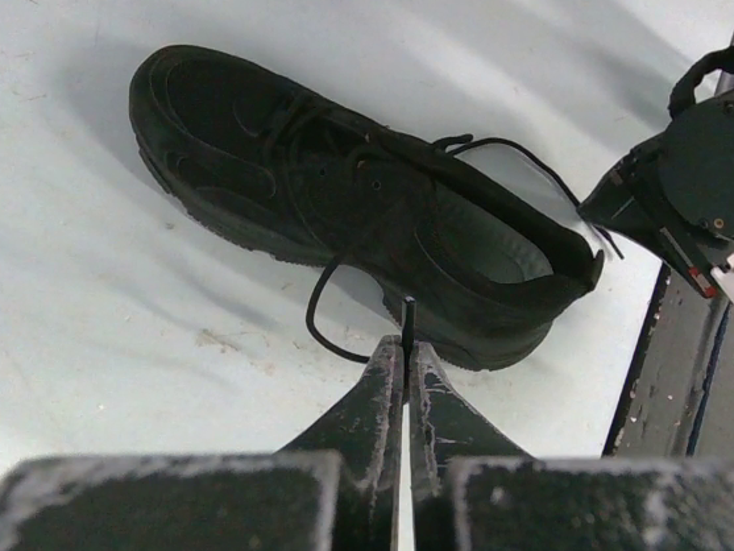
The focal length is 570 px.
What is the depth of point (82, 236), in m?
0.320
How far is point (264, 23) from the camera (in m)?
0.392
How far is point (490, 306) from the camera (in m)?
0.297
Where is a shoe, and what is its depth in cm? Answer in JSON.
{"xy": [324, 190], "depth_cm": 28.7}
